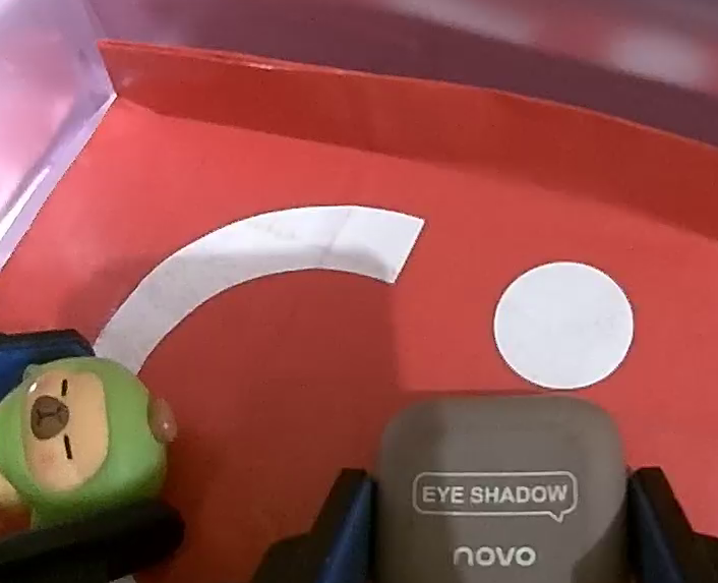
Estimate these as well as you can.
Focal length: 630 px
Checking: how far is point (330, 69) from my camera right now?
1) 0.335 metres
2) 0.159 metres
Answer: 2)
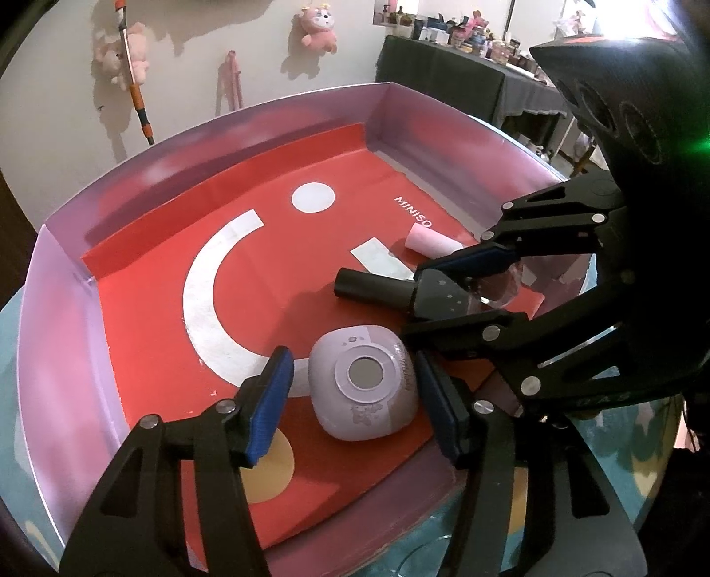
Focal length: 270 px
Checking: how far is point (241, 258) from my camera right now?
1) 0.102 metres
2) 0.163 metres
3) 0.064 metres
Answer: 2)
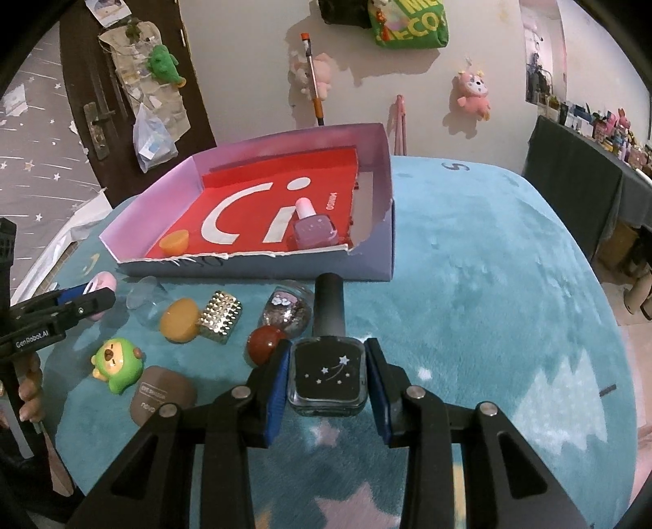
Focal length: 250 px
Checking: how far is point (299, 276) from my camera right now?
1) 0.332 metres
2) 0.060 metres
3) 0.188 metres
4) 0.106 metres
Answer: 3)
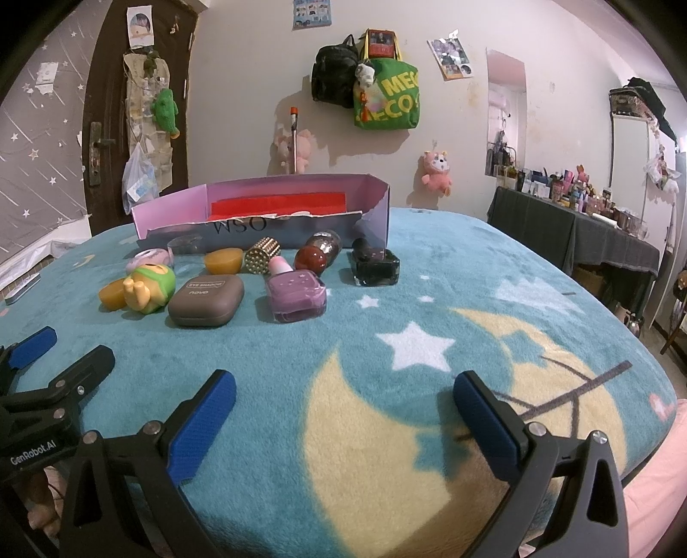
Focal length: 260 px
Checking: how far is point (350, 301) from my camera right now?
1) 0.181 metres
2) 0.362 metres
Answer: 1)
